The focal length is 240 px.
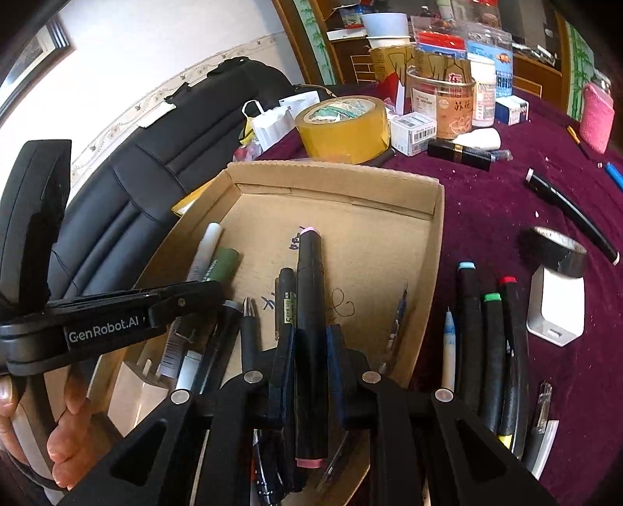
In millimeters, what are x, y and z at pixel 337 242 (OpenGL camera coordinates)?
(22, 19, -174)

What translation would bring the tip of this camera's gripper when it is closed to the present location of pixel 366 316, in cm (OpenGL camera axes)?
(3.4, 0.8, -1.0)

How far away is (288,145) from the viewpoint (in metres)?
0.288

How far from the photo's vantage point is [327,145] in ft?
0.754

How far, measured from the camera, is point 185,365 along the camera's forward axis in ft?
0.462

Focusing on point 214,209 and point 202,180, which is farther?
point 202,180

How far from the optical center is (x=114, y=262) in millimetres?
738

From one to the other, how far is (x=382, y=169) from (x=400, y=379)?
0.433 ft

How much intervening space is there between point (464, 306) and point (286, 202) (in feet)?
0.562

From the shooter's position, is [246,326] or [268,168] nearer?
[246,326]

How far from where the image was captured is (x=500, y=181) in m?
0.173

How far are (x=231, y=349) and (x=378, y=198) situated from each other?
0.151 m

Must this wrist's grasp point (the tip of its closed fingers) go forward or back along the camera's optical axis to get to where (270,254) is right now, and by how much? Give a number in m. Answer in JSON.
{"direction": "forward", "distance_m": 0.058}

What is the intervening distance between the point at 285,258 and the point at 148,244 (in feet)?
2.963

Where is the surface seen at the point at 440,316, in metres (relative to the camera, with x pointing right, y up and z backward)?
(0.084, -0.031, -0.132)

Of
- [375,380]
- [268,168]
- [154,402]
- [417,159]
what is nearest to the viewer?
[375,380]

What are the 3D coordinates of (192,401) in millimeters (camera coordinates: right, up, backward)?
(-37, -42, -61)

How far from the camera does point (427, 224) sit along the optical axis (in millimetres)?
161

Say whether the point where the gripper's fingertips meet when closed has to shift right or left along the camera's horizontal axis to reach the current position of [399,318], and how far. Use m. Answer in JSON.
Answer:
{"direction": "right", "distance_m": 0.053}

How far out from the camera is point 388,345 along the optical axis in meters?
0.126

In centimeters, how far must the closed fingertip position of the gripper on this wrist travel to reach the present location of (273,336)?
3.1

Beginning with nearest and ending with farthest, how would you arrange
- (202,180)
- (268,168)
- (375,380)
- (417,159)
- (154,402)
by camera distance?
1. (375,380)
2. (154,402)
3. (268,168)
4. (417,159)
5. (202,180)

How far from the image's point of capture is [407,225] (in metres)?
0.166

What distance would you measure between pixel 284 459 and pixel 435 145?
11.65 inches

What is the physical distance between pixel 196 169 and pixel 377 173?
0.977 metres

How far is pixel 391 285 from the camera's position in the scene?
0.145 m
